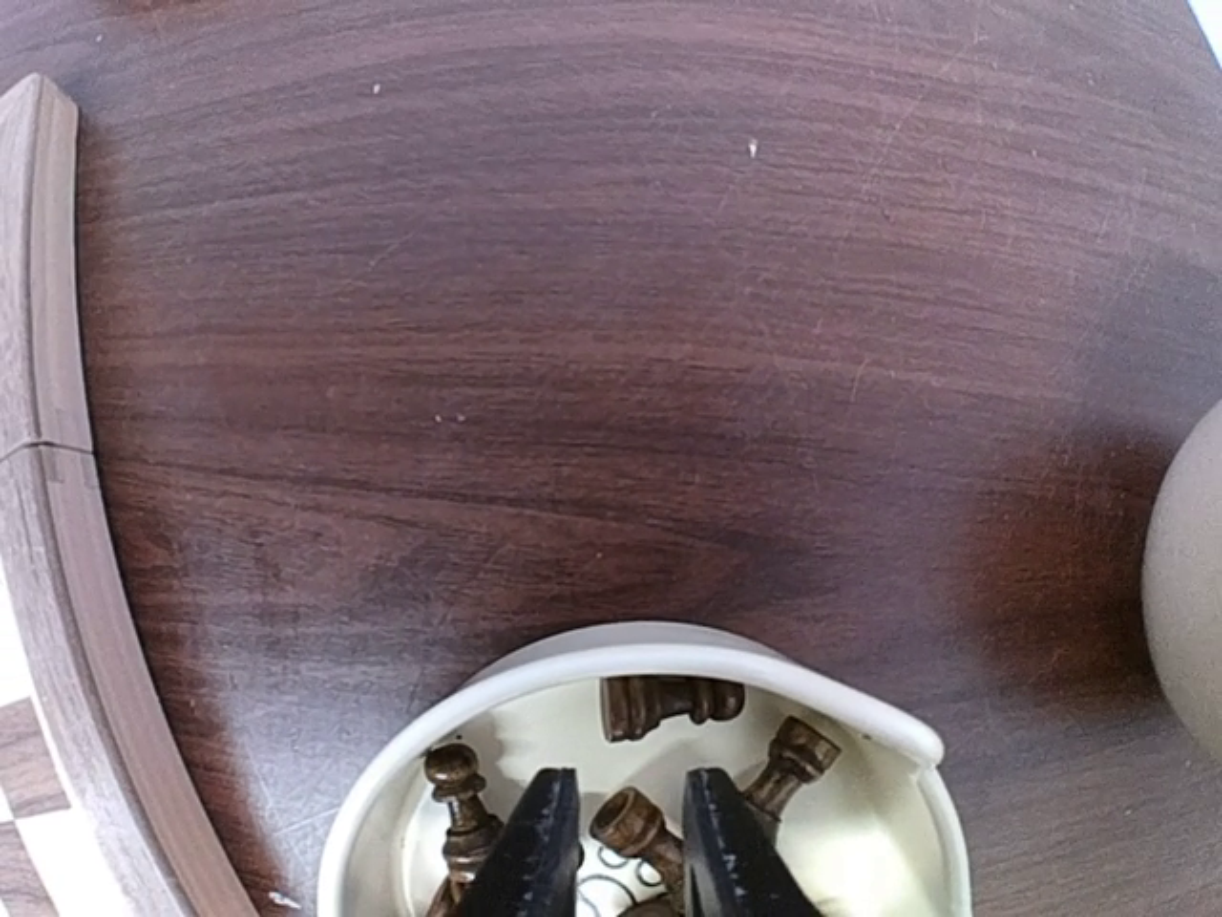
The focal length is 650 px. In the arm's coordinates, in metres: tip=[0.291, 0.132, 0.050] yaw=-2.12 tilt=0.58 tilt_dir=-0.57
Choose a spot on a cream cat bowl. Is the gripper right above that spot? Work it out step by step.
Cream cat bowl: at (871, 845)
Spot straight below the gripper: (629, 750)
Gap right in the image ~ 0.051 m
Gap up in the image ~ -0.024 m
Image right, in the arm's axes = (cos(yaw), sin(yaw)) = (cos(-2.12), sin(-2.12)) = (-0.522, -0.853)
Image up, in the arm's axes = (-sin(yaw), cos(yaw)) = (0.853, -0.522)
Move = gap right * image right + gap up * image up = 0.051 * (-0.522, -0.853) + (-0.024) * (0.853, -0.522) = (-0.047, -0.031) m
New position = tip + move = (0.291, 0.132) + (-0.047, -0.031) = (0.244, 0.101) m
Length of the move = sqrt((-0.047)**2 + (-0.031)**2) = 0.056 m
Lined up (within 0.02 m)? 0.056 >= 0.02, so no
